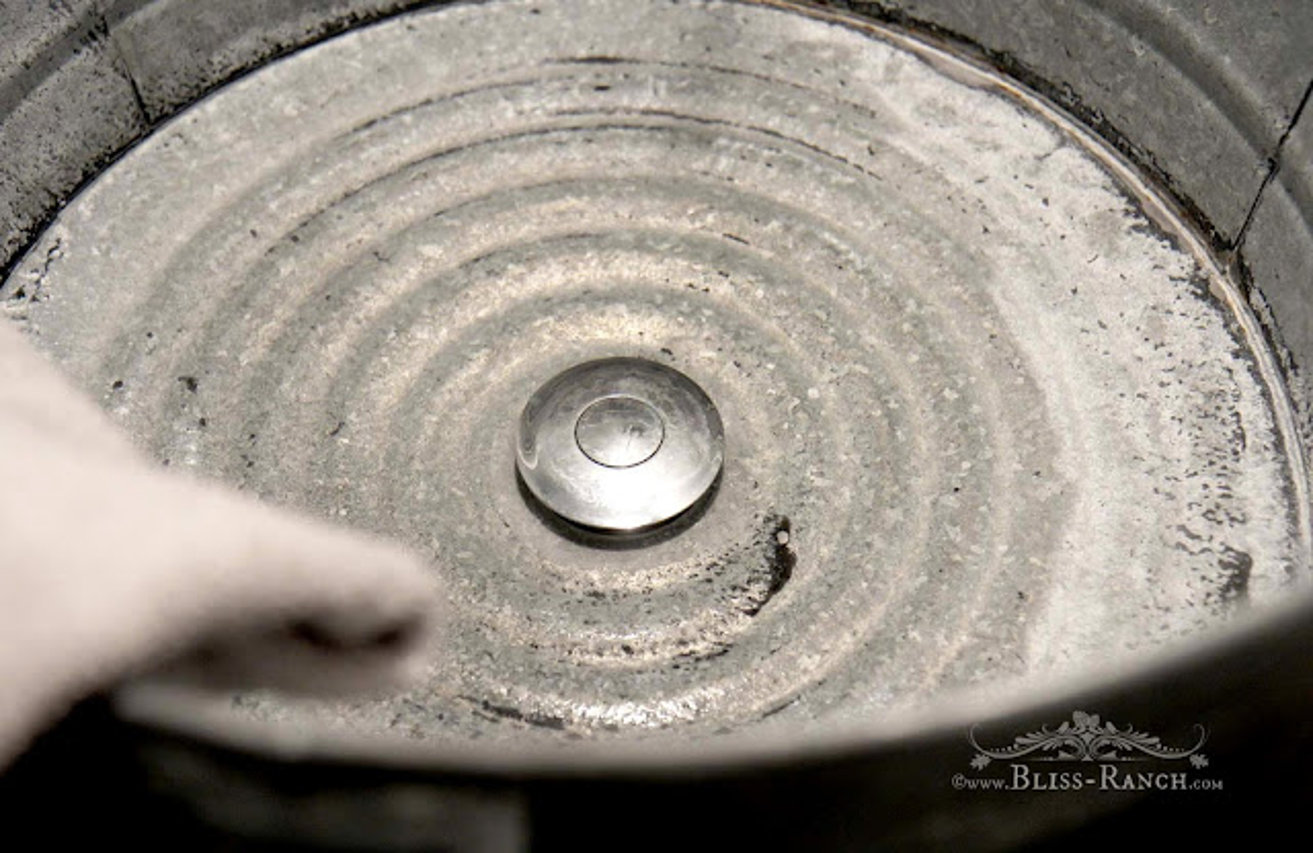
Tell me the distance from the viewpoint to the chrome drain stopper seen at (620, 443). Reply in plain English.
Relative to the camera, the chrome drain stopper seen at (620, 443) sits at a depth of 70.4 cm.

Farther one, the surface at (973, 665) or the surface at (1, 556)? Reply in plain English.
Given the surface at (973, 665) and the surface at (1, 556), the farther one from the lens is the surface at (973, 665).

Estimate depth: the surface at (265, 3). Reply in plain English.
The surface at (265, 3) lies at roughly 79.5 cm from the camera.

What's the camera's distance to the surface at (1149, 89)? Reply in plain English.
Seen from the camera, the surface at (1149, 89) lies at a depth of 76.7 cm.

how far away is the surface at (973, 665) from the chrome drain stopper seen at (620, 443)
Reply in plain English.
As the crow flies, the chrome drain stopper seen at (620, 443) to the surface at (973, 665) is 13.2 cm.

